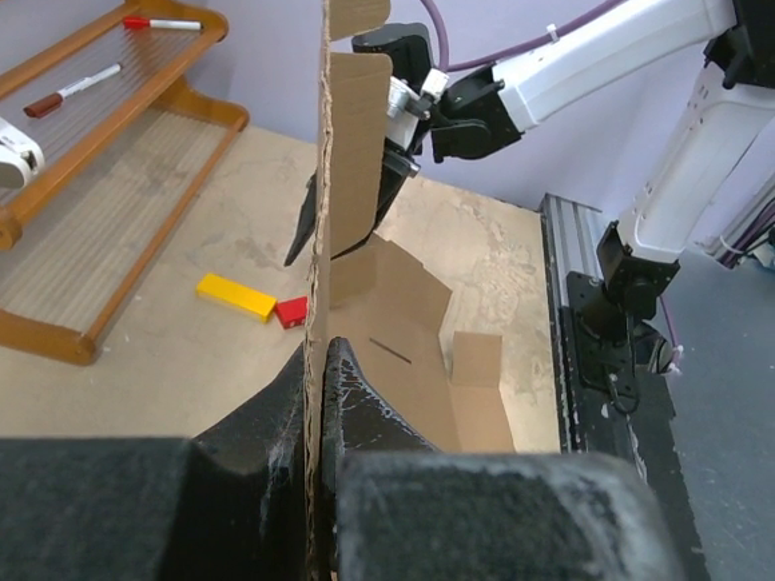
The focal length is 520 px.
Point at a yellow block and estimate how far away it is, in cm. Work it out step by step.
Position in the image: (230, 293)
Edges: (200, 281), (272, 310)
Span in the image = √((272 − 200)² + (310 − 281)²) = 78 px
Actual span ≈ 8.9 cm
Distance from the camera = focal length × actual span / span in the image = 520 × 8.9 / 78 = 59.3 cm
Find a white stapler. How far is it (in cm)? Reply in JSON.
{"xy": [2, 159], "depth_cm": 40.7}
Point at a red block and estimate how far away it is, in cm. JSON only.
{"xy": [289, 310], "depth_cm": 57.9}
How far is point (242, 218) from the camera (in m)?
0.69
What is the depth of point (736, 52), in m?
0.42
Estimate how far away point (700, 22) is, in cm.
40.3
